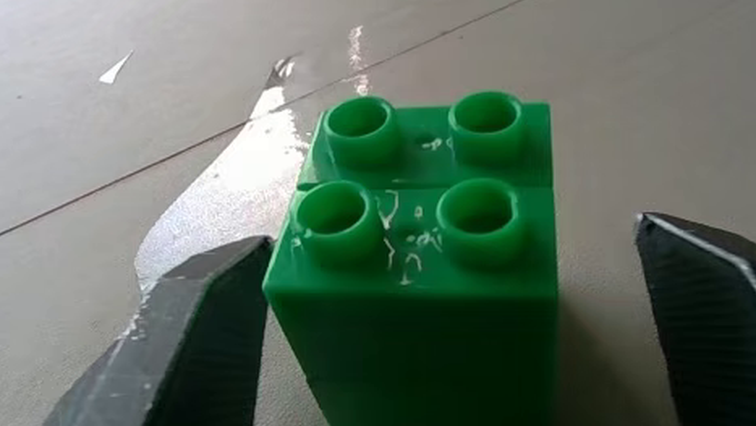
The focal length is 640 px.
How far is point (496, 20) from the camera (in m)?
0.171
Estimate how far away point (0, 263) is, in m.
0.142
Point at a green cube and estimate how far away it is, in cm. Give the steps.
Pixel: (421, 287)
Edge pixels: (269, 268), (556, 268)
Size in pixels = 556 − 269 = 287 px
True size ≈ 3.4 cm
Distance = focal length × true size ÷ size in pixels = 640 × 3.4 ÷ 287 = 7.6 cm
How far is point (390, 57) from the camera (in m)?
0.169
